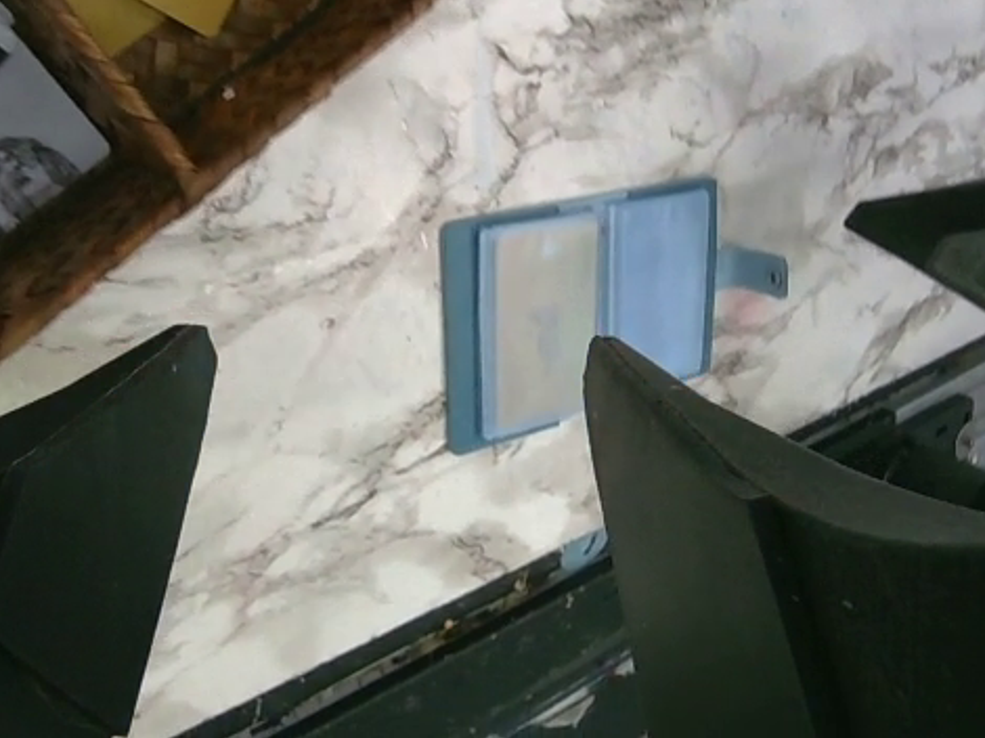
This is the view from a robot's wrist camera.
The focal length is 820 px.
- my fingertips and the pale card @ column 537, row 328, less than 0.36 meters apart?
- yep
